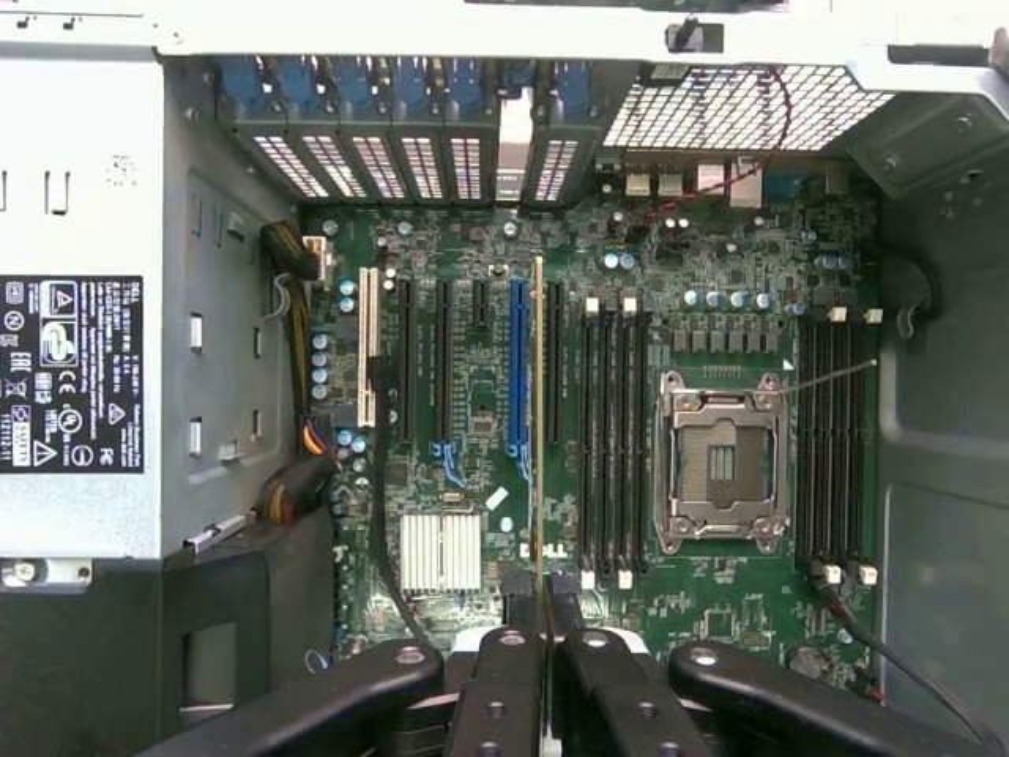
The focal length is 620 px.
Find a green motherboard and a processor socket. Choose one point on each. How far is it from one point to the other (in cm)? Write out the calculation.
Green motherboard: at (713, 295), depth: about 34.4 cm
Processor socket: at (719, 466), depth: about 35.0 cm
Difference in the image plane: about 9.5 cm
Depth difference = 35.0 - 34.4 = 0.6 cm
Distance = sqrt(difference in the image plane^2 + depth difference^2) = sqrt(9.5^2 + 0.6^2) = 9.5 cm
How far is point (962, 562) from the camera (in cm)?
29.4
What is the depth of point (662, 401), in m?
0.349
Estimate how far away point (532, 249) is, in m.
0.350
